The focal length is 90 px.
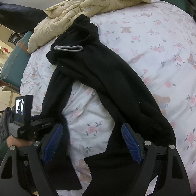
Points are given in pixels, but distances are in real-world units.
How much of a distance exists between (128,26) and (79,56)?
26.6cm

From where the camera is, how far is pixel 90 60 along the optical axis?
0.264 meters

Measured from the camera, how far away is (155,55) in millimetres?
220

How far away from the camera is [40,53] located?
54.5cm

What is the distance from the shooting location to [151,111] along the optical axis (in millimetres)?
164

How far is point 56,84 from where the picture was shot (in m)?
0.301

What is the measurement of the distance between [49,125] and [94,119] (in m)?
0.127

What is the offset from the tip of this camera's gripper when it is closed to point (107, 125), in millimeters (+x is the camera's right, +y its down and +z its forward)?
(28, 26, 86)

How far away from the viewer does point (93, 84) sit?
24.7 cm

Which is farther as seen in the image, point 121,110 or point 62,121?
point 62,121

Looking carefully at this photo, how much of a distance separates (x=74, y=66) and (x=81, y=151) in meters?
0.254

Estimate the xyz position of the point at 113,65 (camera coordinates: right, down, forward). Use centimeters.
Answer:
(4.0, -8.2, 22.6)

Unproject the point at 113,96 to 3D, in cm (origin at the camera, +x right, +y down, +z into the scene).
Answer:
(3.5, -0.4, 20.4)

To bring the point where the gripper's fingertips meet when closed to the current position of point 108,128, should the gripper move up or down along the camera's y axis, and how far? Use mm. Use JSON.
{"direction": "down", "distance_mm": 31}

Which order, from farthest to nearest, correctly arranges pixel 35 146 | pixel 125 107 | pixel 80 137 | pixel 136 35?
pixel 136 35 > pixel 80 137 > pixel 125 107 > pixel 35 146

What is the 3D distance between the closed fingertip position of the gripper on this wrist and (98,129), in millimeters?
98

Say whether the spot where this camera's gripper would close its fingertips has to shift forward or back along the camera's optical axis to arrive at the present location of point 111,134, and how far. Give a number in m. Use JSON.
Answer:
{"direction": "forward", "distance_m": 0.069}

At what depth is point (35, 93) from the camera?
369mm

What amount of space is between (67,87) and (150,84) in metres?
0.246

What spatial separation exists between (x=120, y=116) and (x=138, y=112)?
1.63 inches

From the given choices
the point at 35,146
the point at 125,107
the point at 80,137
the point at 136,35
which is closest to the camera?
the point at 35,146

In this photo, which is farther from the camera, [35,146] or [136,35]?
[136,35]

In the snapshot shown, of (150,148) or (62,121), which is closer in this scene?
(150,148)

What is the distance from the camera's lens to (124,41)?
278 millimetres

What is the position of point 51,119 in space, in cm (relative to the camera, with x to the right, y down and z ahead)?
(-13.6, 6.2, 24.3)

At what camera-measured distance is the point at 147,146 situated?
0.220 ft

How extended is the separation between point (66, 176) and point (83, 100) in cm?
22.9
